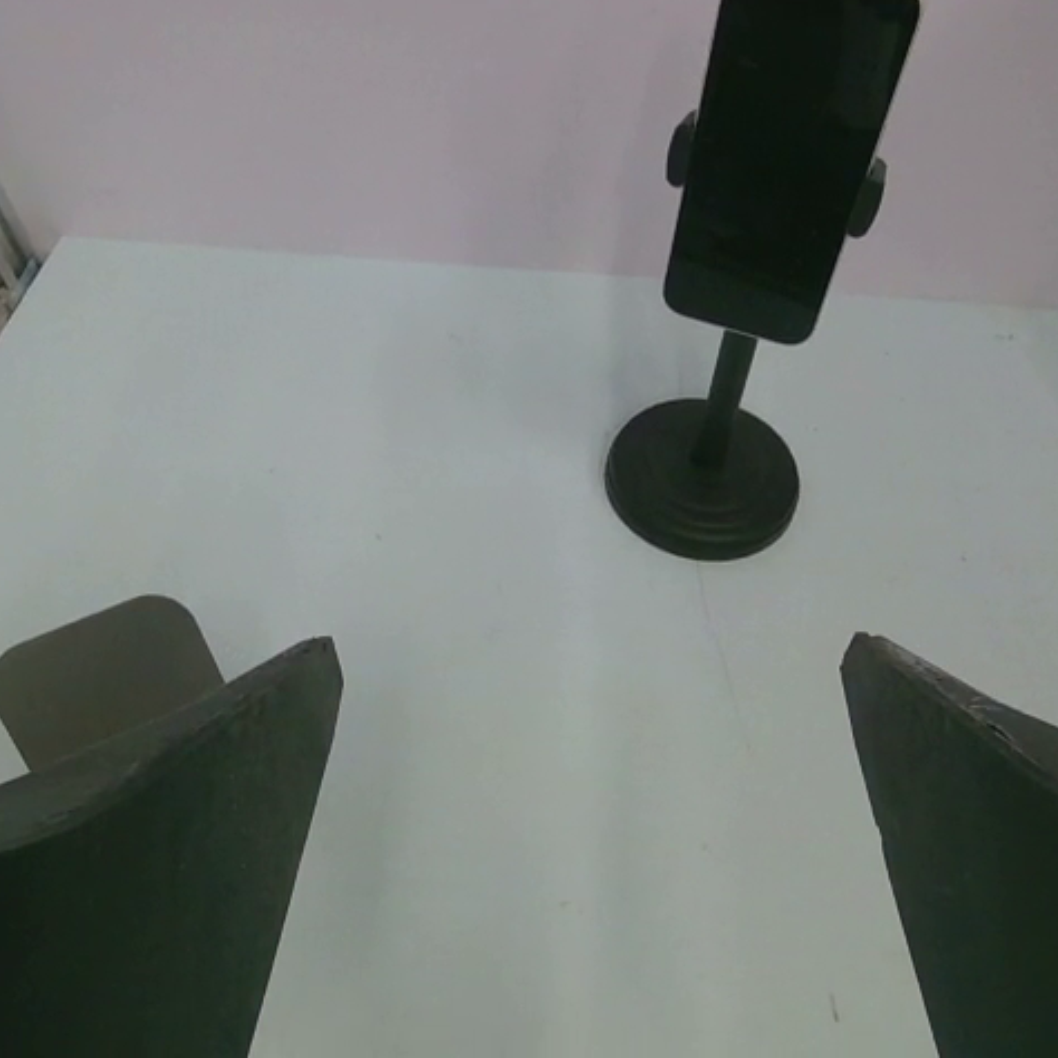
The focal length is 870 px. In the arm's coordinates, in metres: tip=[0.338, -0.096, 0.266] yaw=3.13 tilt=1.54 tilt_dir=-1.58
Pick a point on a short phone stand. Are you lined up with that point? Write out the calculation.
Short phone stand: pixel (699, 476)
Where the gripper would land if lowered vertically: (541, 959)
Gap right in the image: about 0.079 m
Gap up in the image: about 0.249 m
Image right, in the arm's axes = (cos(yaw), sin(yaw)) = (cos(3.13), sin(3.13)) = (-1.000, 0.012)
Image up, in the arm's axes = (-sin(yaw), cos(yaw)) = (-0.012, -1.000)
Move = gap right * image right + gap up * image up = 0.079 * (-1.000, 0.012) + 0.249 * (-0.012, -1.000) = (-0.082, -0.248) m
New position = tip + move = (0.338, -0.096) + (-0.082, -0.248) = (0.256, -0.344) m
Distance to move = sqrt((-0.082)^2 + (-0.248)^2) = 0.261 m
Lined up (within 0.02 m)? 0.261 >= 0.02, so no
